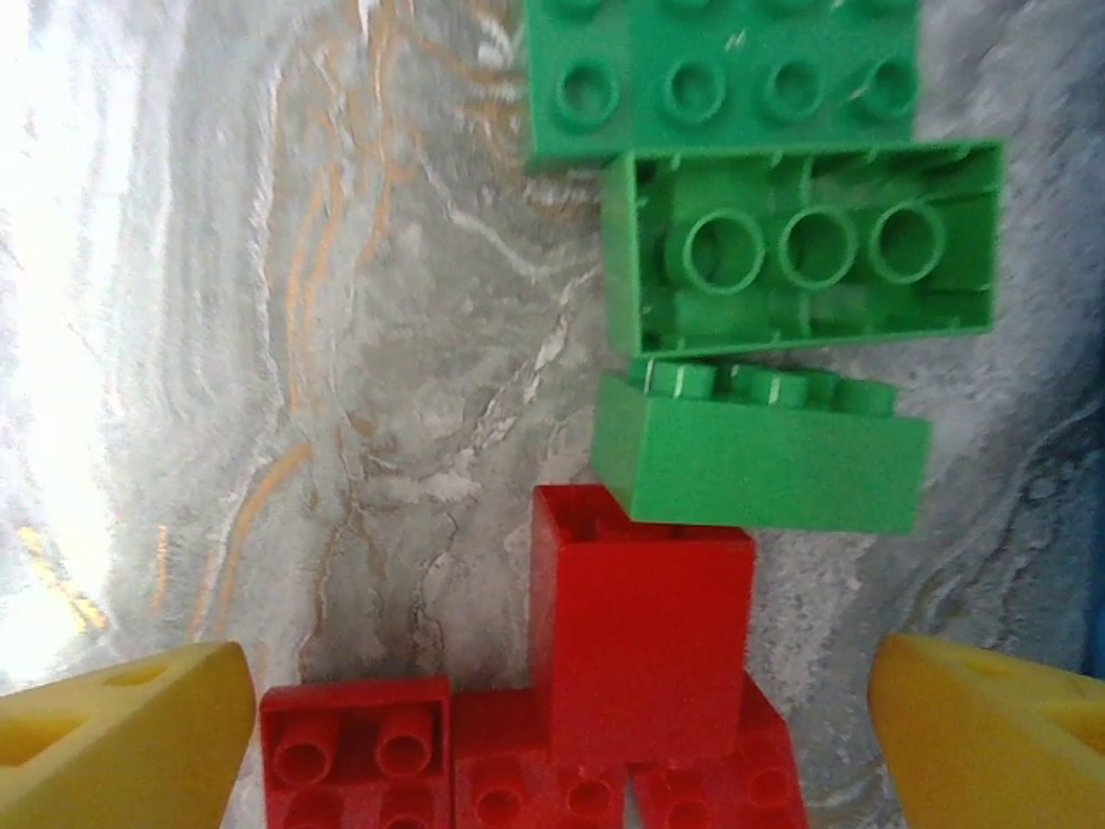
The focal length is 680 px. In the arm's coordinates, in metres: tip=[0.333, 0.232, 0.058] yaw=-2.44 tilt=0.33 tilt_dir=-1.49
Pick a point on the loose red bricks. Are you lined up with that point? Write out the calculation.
Loose red bricks: pixel (639, 631)
Where the gripper would land: (548, 634)
Error right in the picture ≈ 0.014 m
Error up in the picture ≈ 0.000 m
Picture right, in the arm's axes = (cos(yaw), sin(yaw)) = (cos(-2.44), sin(-2.44)) = (-0.764, -0.645)
Picture up, in the arm's axes = (-sin(yaw), cos(yaw)) = (0.645, -0.764)
Move = error right × picture right + error up × picture up = 0.014 × (-0.764, -0.645) + 0.000 × (0.645, -0.764) = (-0.011, -0.009) m
New position = tip + move = (0.333, 0.232) + (-0.011, -0.009) = (0.322, 0.223) m
Distance to move = √((-0.011)² + (-0.009)²) = 0.014 m
Lined up (within 0.02 m)? 0.014 < 0.02, so yes
